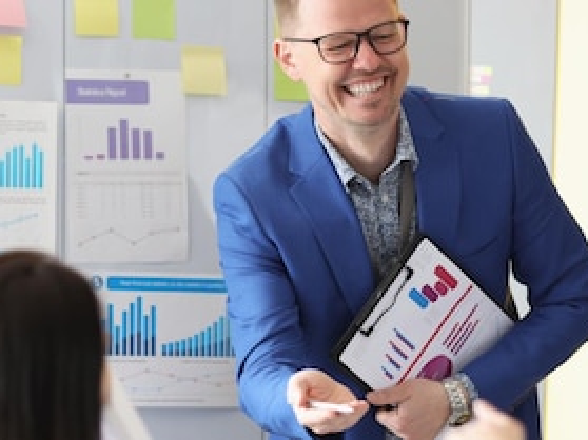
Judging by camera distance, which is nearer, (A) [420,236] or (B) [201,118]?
(A) [420,236]

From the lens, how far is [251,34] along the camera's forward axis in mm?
3648

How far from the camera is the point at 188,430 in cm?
363

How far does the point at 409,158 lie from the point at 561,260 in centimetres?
33

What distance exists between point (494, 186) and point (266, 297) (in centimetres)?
46

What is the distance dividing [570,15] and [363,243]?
252cm

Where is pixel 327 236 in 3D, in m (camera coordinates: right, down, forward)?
(0.06, 0.03, 3.03)

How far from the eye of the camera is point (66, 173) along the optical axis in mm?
3546

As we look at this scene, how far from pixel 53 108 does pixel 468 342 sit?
1.01 meters

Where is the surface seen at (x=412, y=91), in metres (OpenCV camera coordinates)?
(0.22, -0.24, 3.22)

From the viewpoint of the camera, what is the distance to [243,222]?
310cm

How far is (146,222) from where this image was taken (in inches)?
141

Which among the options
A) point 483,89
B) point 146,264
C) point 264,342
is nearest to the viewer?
point 264,342

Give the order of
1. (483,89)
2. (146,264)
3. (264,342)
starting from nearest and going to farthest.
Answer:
(264,342)
(146,264)
(483,89)

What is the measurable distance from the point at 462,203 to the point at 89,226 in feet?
2.81

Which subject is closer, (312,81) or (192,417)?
(312,81)

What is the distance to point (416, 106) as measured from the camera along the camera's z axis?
124 inches

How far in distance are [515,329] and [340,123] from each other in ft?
1.55

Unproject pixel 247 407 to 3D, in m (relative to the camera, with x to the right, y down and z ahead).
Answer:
(-0.08, 0.32, 3.01)

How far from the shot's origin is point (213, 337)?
3.63 metres

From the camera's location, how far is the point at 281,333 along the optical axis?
2975 millimetres

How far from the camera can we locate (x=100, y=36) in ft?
11.7
